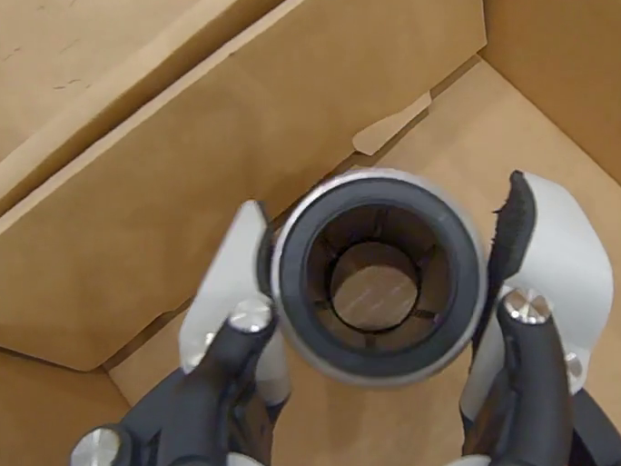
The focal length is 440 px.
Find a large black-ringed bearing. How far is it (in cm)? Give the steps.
Pixel: (363, 193)
Edges: (271, 277), (485, 277)
Size in pixels = 485 − 271 = 214 px
True size ≈ 4.7 cm
Depth = focal length × true size ÷ size in pixels = 440 × 4.7 ÷ 214 = 9.7 cm
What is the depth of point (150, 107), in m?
0.113
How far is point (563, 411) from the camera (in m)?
0.068
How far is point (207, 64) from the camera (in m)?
0.116
